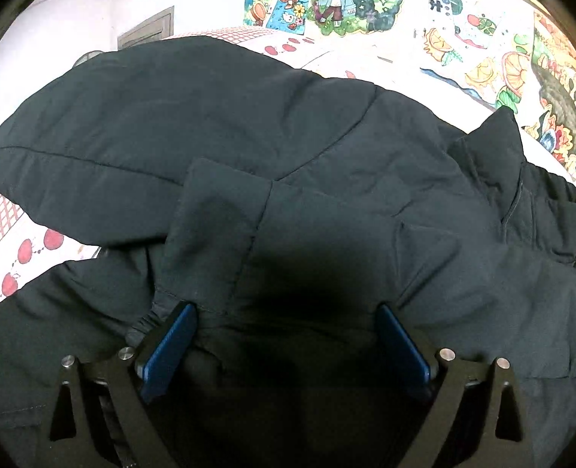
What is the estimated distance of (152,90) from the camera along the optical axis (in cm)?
12.2

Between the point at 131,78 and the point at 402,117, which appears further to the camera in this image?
the point at 402,117

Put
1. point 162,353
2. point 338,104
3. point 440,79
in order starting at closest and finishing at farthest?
point 162,353 < point 338,104 < point 440,79

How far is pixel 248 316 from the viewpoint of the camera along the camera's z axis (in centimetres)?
11.8

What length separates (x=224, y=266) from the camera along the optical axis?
0.385 ft

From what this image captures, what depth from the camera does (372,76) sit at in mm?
257

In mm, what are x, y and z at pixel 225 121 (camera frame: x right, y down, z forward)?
(-41, -74, 136)

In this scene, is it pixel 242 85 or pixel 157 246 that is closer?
pixel 157 246

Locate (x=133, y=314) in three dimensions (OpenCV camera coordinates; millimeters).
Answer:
(-89, 46, 108)

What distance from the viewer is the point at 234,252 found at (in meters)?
0.119

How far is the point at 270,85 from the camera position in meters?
0.158

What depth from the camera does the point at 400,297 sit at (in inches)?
4.84

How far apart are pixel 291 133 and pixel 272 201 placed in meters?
0.058

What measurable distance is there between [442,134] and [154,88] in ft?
0.849

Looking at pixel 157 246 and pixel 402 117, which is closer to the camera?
pixel 157 246

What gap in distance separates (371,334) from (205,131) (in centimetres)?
15.6

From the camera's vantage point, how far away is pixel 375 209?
142mm

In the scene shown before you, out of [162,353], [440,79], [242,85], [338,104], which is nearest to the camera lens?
[162,353]

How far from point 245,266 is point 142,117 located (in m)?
0.117

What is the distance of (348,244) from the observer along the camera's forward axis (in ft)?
0.411

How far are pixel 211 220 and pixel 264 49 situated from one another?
23.0cm

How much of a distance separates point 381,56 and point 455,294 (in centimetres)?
56.1

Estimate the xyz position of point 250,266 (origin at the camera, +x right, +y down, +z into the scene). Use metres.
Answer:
(-0.019, 0.016, 0.119)
